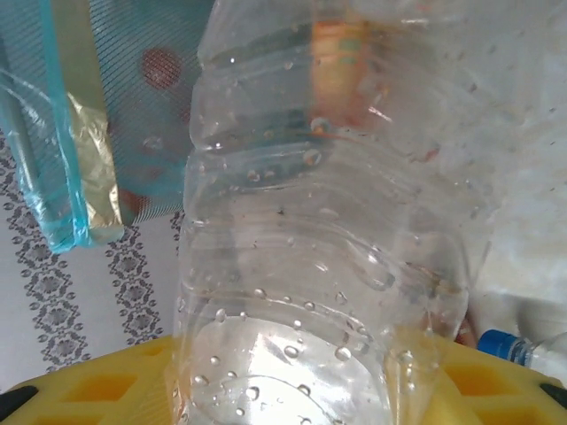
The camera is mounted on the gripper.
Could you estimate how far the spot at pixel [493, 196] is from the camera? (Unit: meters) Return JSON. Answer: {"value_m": 0.250}
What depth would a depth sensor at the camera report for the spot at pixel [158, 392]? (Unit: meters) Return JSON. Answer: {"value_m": 0.069}
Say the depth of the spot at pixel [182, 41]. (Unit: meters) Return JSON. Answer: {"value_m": 0.260}
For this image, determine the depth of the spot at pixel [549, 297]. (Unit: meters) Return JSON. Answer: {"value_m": 0.234}
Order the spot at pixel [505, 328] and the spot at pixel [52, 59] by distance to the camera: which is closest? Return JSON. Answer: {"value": "spot at pixel [52, 59]"}
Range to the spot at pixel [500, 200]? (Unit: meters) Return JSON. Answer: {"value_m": 0.248}
